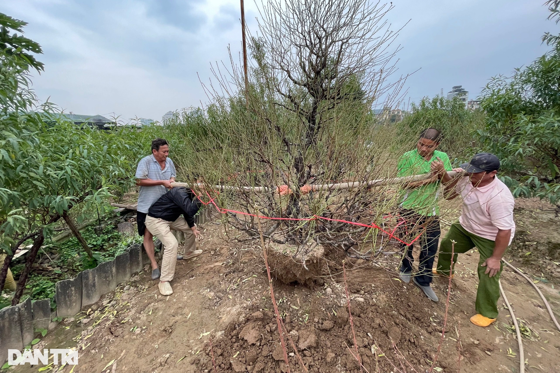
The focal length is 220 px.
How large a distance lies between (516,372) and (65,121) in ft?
15.2

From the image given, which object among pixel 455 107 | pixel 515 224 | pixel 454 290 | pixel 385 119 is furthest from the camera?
pixel 455 107

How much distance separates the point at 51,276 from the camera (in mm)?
2592

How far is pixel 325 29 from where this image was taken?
222 centimetres

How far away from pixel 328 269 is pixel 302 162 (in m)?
1.05

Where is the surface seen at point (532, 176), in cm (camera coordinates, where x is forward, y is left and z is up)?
(271, -316, 13)

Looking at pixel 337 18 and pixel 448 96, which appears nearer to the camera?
pixel 337 18

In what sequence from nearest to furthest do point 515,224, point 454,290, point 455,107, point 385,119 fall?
point 385,119 → point 454,290 → point 515,224 → point 455,107

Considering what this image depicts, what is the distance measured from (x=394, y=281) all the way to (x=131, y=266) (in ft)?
10.1

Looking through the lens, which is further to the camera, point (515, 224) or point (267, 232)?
point (515, 224)

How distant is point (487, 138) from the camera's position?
346 cm

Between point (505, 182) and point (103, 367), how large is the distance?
4612 millimetres

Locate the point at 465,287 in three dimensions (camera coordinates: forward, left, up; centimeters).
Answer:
(246, -210, -114)

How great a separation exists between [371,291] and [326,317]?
0.60 m

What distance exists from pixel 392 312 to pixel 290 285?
955 mm

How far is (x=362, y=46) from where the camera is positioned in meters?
2.23

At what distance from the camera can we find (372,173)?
6.41 ft

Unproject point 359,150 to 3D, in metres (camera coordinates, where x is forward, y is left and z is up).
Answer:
(1.93, -0.71, 0.32)

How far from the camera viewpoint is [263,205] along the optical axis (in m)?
2.16

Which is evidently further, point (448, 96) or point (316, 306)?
point (448, 96)

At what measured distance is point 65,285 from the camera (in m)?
2.02

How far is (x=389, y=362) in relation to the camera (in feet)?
5.14

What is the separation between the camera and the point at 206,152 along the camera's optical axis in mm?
2924
